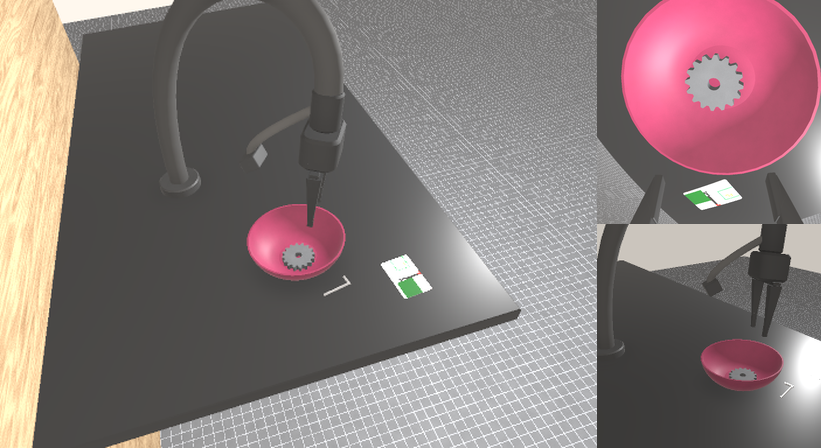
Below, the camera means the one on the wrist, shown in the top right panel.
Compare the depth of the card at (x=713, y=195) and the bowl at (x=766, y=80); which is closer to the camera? The bowl is closer.
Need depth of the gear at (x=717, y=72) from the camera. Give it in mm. I'd estimate 185 mm.
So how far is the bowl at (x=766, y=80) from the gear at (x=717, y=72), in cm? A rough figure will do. That's roughly 5 cm.
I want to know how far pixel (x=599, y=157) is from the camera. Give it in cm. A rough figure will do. 175 cm from the camera.
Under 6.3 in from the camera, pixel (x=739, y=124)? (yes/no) no
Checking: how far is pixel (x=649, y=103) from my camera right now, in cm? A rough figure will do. The depth is 19 cm.
